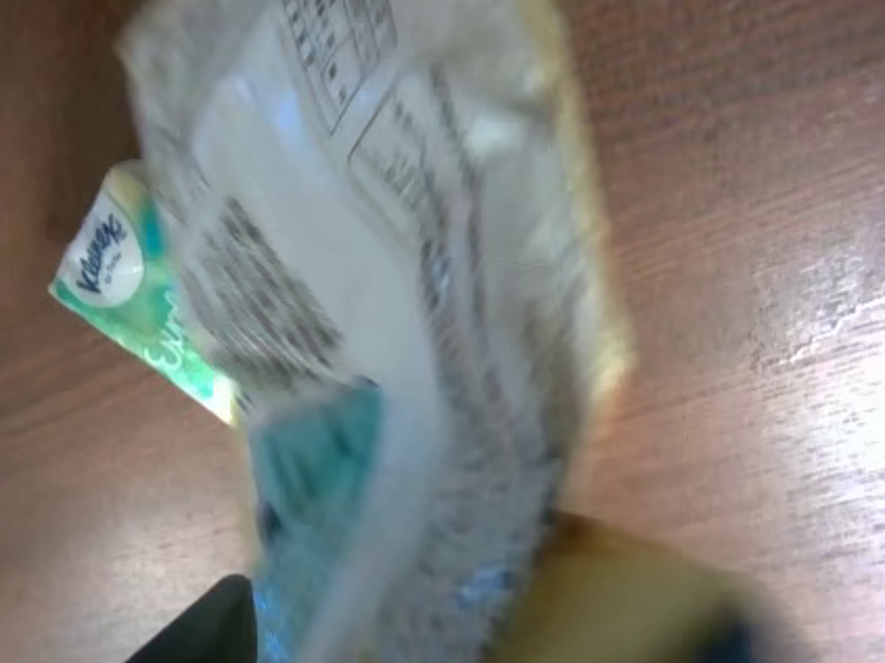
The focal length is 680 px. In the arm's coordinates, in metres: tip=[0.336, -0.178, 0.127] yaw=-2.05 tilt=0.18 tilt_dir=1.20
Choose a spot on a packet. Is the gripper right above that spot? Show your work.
Packet: at (114, 285)
Where the gripper would land: (487, 290)
Offset right in the picture ≈ -0.112 m
Offset up in the picture ≈ 0.004 m
Picture right, in the arm's axes = (cos(yaw), sin(yaw)) = (cos(-2.05), sin(-2.05)) = (-0.461, -0.887)
Picture up, in the arm's axes = (-sin(yaw), cos(yaw)) = (0.887, -0.461)
Move = offset right × picture right + offset up × picture up = -0.112 × (-0.461, -0.887) + 0.004 × (0.887, -0.461) = (0.055, 0.098) m
Target = tip + move = (0.336, -0.178) + (0.055, 0.098) = (0.391, -0.080) m
Length of the move = √(0.055² + 0.098²) = 0.112 m
Lined up (within 0.02 m)? 0.112 ≥ 0.02, so no
